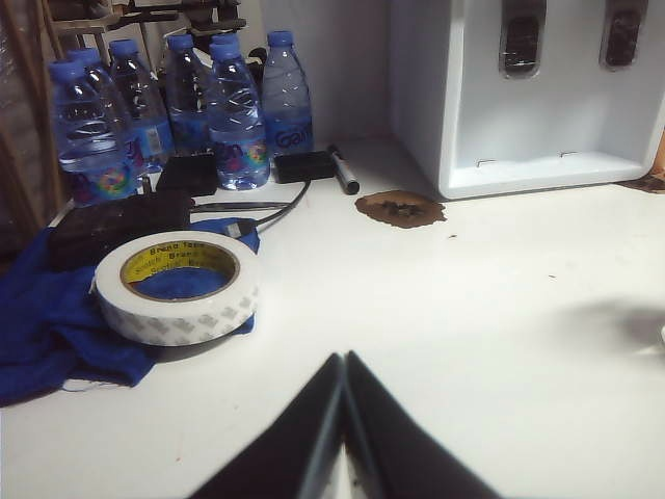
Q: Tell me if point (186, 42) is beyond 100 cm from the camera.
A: No.
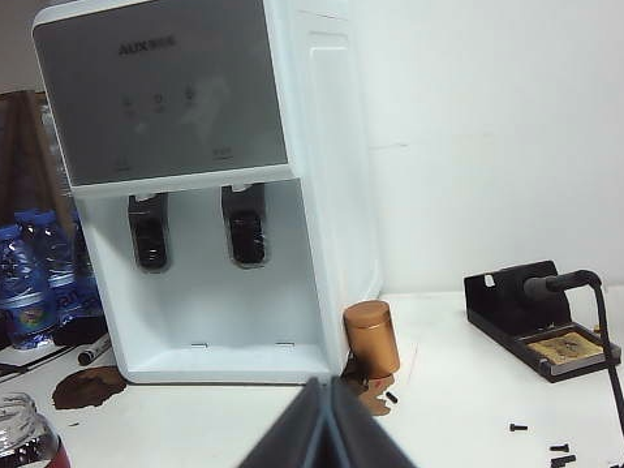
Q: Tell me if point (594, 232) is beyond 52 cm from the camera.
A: Yes.
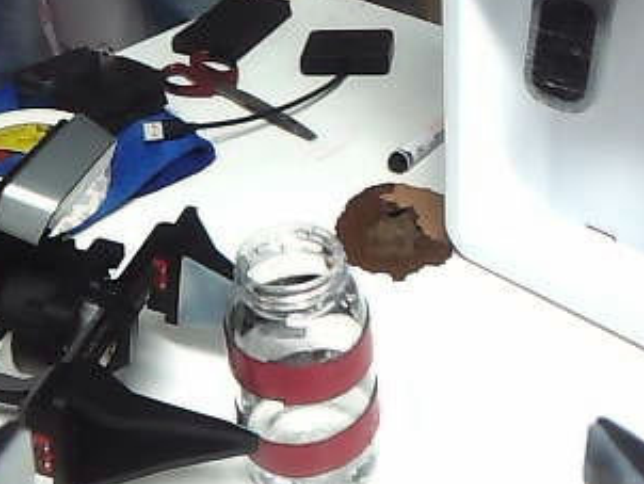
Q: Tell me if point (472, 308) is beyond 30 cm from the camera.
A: Yes.
